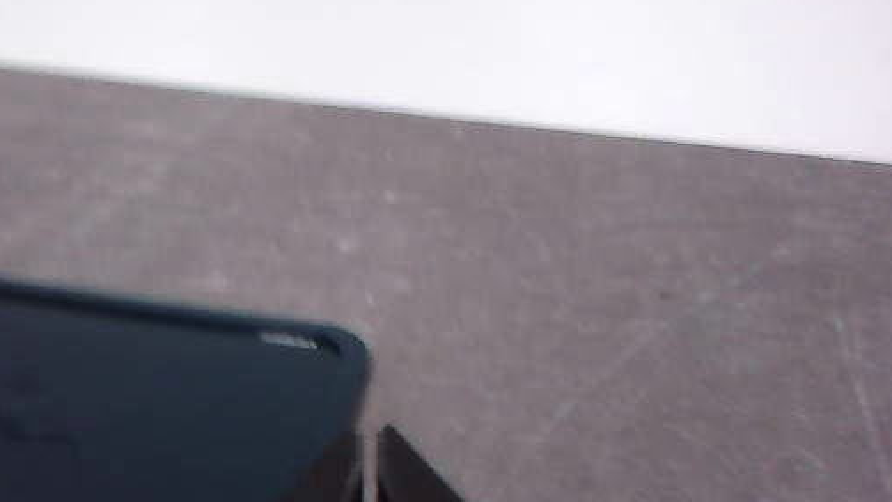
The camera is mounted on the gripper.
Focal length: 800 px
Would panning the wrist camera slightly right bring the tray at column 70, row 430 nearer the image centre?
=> no
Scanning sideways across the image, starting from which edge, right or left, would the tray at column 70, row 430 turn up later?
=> right
